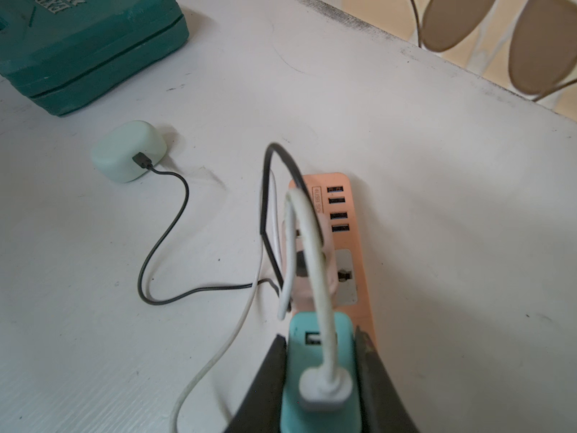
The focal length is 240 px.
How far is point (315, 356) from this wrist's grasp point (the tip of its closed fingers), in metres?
0.019

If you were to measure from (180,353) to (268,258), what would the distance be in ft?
0.271

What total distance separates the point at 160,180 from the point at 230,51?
208 mm

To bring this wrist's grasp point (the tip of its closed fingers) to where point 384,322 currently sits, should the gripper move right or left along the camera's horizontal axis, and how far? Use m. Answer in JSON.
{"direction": "right", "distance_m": 0.057}

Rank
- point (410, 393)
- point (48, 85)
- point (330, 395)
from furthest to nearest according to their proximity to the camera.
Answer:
point (48, 85), point (410, 393), point (330, 395)

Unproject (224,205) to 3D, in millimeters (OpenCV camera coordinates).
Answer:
(-56, -9, 227)

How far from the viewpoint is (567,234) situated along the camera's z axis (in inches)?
7.13

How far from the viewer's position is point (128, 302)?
19.7cm

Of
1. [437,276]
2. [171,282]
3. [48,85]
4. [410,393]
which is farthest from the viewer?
[48,85]

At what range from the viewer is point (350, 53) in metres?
0.324

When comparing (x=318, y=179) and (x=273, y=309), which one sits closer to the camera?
(x=273, y=309)

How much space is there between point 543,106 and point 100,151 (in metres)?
0.479

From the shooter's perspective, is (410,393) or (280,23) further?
(280,23)

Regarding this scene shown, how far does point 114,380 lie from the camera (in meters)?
0.175

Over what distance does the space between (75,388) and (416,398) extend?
0.219 m

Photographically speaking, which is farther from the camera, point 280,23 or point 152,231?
point 280,23

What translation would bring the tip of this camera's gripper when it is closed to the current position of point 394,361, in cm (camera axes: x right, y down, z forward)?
(6.0, 4.2, 6.2)

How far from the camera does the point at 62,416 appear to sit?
0.556 feet

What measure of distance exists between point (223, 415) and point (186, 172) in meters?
0.190

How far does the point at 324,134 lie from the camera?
257 millimetres

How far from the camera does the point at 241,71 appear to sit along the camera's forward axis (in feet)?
1.050

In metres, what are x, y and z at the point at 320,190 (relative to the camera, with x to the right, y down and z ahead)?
(0.028, -0.020, 0.198)

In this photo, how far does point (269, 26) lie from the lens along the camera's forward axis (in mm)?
369

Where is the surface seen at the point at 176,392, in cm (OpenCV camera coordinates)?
(-7.0, 10.5, 16.7)

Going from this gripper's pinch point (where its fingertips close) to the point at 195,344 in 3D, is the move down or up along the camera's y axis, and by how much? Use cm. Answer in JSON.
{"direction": "down", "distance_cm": 3.3}

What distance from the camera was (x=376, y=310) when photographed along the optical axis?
172mm

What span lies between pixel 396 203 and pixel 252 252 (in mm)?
132
